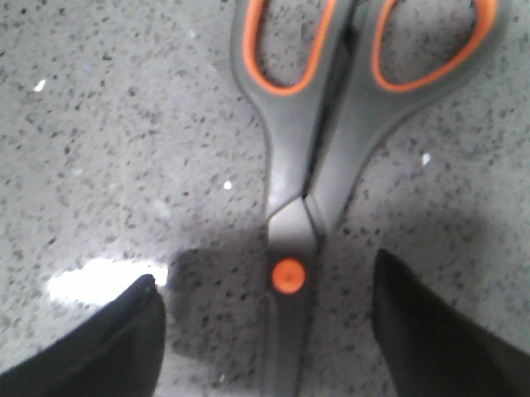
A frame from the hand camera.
Which direction, left or right, aligns the end effector with the scissors? -> Easy: right.
Before grasping, in my camera's picture, do I need to go up or down to point straight at the scissors? -> I'd say up.
